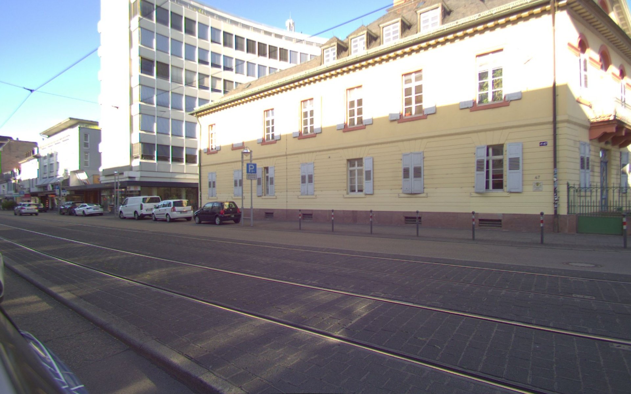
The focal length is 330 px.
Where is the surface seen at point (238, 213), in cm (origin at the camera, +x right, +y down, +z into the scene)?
(-465, 113, 2113)

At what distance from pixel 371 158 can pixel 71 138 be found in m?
54.5

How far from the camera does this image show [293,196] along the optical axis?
21747 mm

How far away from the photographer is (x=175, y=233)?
1589 cm

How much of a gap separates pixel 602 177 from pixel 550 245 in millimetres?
7681

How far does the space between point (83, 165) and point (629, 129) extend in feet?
199

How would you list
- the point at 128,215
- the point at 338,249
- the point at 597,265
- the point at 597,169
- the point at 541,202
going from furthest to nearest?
the point at 128,215, the point at 597,169, the point at 541,202, the point at 338,249, the point at 597,265

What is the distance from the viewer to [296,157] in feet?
70.7

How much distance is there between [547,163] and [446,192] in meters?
4.03

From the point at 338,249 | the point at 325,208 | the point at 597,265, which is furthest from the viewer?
the point at 325,208

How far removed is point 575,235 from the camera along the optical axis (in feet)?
38.7

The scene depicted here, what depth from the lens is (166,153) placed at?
43864 millimetres

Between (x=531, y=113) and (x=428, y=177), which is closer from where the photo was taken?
(x=531, y=113)

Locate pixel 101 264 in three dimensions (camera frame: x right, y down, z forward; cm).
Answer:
(-482, 153, 755)

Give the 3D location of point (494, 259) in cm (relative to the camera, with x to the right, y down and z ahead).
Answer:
(439, 149, 784)

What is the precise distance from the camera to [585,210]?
13.6 m

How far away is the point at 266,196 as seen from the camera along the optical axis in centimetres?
2369

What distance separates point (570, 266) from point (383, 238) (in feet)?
21.3

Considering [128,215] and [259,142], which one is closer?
[259,142]

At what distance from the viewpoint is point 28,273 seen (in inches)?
253

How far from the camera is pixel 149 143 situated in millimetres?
38057

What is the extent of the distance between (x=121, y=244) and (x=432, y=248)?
10234 mm
